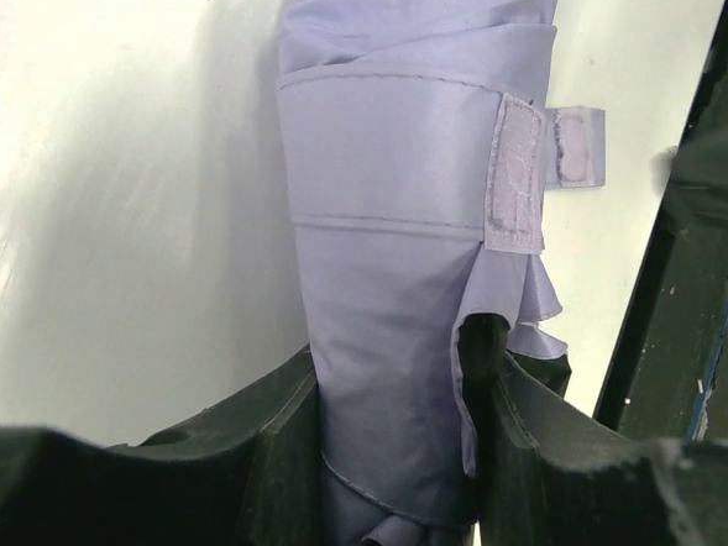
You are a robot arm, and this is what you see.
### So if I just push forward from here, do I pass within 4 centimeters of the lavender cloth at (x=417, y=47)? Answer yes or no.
no

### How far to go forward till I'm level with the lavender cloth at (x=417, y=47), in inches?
0.4 inches

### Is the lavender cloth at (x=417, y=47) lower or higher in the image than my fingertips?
higher

